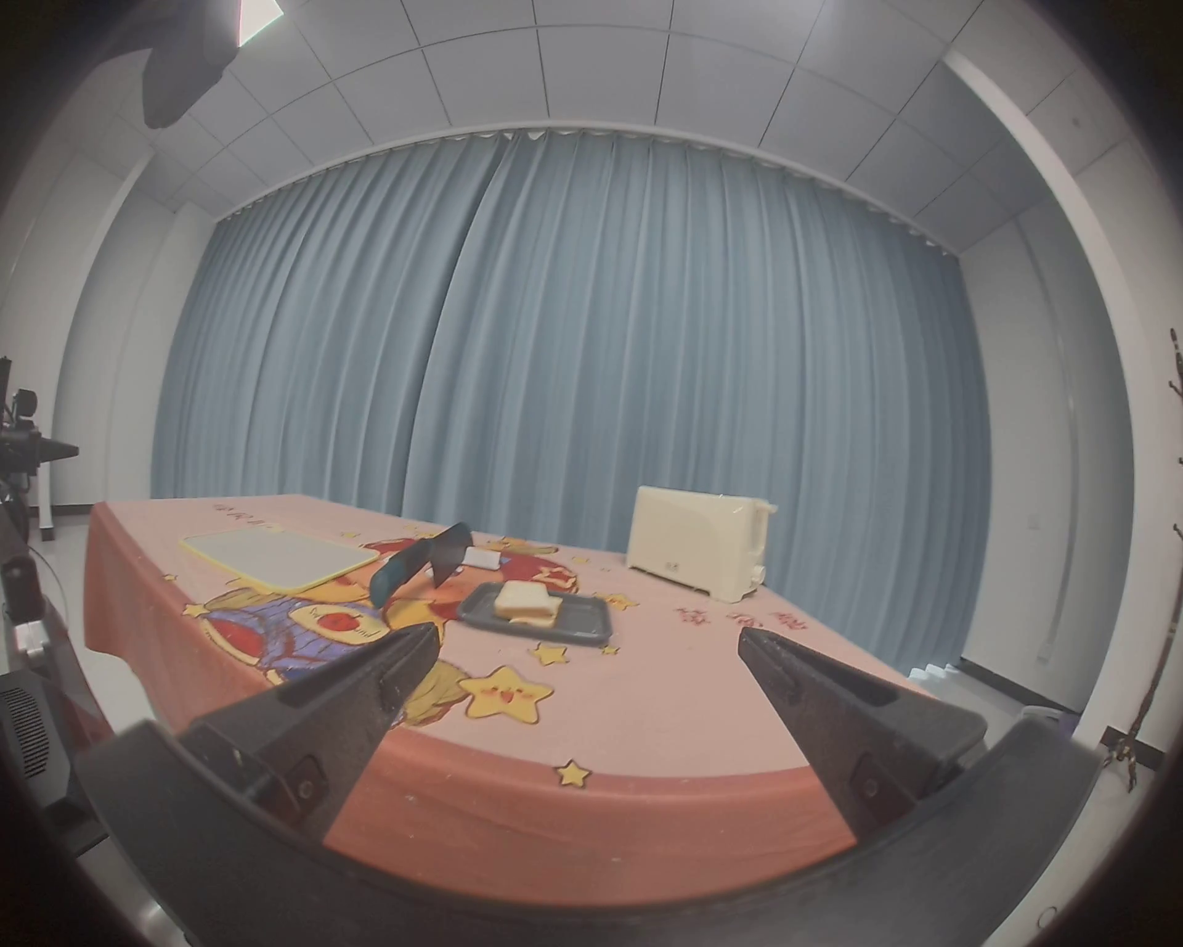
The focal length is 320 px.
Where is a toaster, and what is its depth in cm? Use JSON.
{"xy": [700, 541], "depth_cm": 48.0}
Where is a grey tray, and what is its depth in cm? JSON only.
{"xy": [581, 623], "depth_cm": 32.1}
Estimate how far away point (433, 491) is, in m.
1.21
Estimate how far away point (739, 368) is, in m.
1.16
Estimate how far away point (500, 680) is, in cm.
21.2
